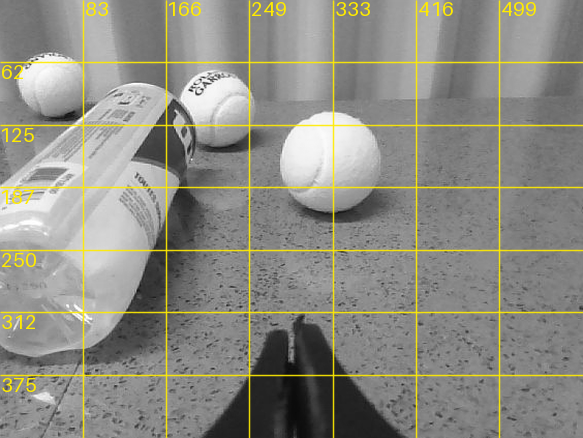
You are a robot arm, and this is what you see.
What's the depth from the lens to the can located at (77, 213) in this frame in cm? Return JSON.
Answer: {"value_cm": 20.9}
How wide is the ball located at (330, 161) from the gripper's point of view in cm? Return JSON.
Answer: {"value_cm": 6.5}
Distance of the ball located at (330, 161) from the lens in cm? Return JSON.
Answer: {"value_cm": 30.4}
